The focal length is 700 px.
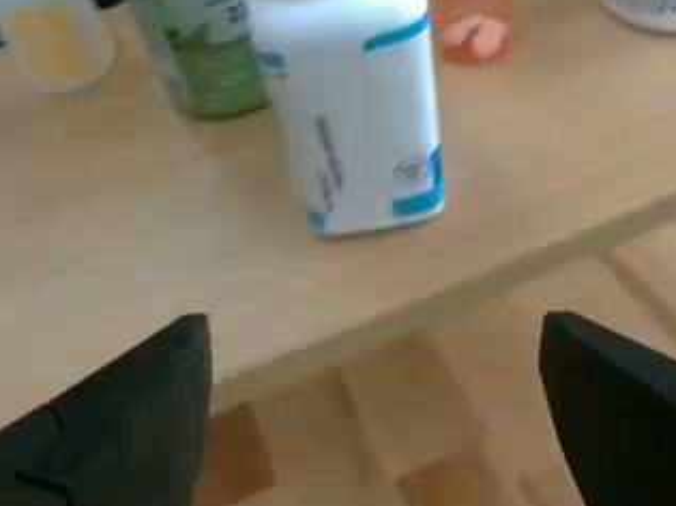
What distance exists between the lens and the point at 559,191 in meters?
0.17

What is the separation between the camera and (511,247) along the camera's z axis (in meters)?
0.17

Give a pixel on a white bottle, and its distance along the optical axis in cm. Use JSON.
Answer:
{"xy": [350, 50], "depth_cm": 13.7}

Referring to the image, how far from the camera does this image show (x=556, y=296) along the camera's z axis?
32.6 cm

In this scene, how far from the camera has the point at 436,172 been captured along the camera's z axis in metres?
0.16

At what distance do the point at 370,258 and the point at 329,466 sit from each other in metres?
0.15

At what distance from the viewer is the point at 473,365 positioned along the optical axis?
31.1 centimetres

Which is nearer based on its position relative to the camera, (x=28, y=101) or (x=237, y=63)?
(x=237, y=63)

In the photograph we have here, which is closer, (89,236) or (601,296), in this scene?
(89,236)

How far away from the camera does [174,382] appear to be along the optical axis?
83mm

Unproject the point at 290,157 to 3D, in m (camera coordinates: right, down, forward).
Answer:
(-0.011, -0.023, 0.165)

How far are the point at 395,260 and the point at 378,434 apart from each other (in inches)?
5.88

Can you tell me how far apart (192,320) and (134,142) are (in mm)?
133

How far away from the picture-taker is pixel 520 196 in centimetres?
17.4

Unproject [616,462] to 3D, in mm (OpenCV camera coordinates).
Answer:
(34, 25, 86)

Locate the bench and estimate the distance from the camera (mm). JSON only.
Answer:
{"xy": [93, 264], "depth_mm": 186}

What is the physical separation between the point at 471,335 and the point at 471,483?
0.07m

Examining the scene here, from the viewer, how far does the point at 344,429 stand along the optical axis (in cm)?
30.1

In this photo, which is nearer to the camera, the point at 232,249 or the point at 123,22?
the point at 232,249
